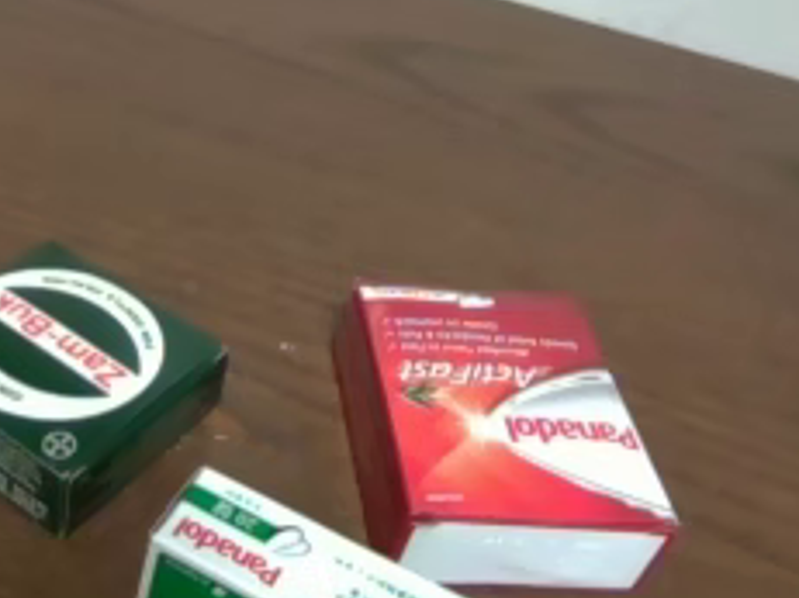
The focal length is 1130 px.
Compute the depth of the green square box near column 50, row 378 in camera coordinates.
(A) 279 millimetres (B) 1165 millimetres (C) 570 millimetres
A
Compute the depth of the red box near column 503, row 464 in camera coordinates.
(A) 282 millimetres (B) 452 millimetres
A
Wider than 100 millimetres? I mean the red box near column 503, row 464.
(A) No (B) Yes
A
